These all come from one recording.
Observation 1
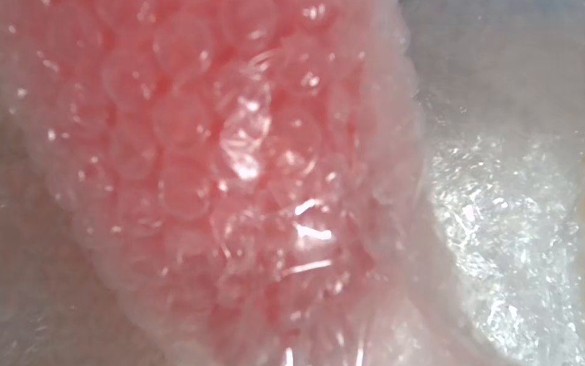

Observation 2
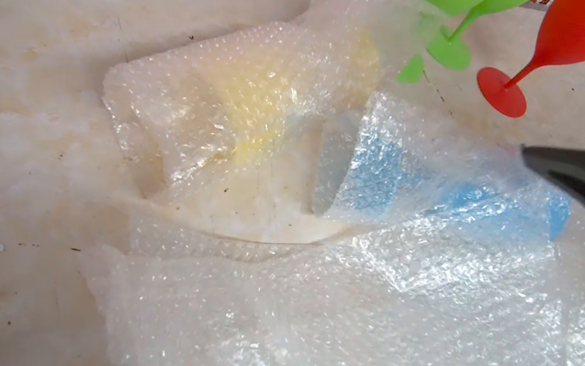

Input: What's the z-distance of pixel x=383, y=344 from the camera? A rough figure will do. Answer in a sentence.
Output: The depth is 32 centimetres.
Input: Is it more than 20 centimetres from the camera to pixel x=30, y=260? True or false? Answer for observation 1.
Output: False
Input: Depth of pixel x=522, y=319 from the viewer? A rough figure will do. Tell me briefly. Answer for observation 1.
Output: Looks like 23 centimetres.
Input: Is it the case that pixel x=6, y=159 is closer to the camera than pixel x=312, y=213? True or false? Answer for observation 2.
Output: True
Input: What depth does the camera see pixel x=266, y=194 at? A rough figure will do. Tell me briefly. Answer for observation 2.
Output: Depth: 34 centimetres.
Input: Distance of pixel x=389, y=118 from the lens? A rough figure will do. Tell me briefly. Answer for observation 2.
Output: 29 centimetres.
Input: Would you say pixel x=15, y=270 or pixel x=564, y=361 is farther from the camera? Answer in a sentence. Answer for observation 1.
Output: Pixel x=564, y=361 is the farther one.
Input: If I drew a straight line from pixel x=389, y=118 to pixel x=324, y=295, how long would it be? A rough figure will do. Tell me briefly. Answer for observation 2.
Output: Around 13 centimetres, point to point.
